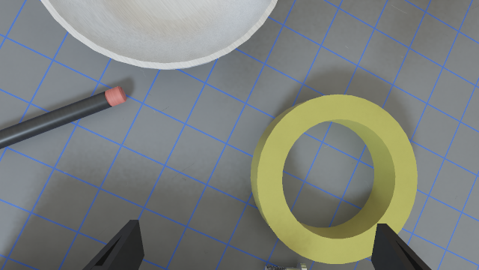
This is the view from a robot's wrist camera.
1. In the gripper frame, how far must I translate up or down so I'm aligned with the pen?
up: 0.025 meters
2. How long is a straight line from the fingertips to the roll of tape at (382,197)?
about 0.126 meters
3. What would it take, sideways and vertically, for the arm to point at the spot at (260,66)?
right: 0.002 meters, then up: 0.050 meters
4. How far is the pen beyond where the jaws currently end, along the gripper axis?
about 0.074 meters
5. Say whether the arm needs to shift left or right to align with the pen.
left
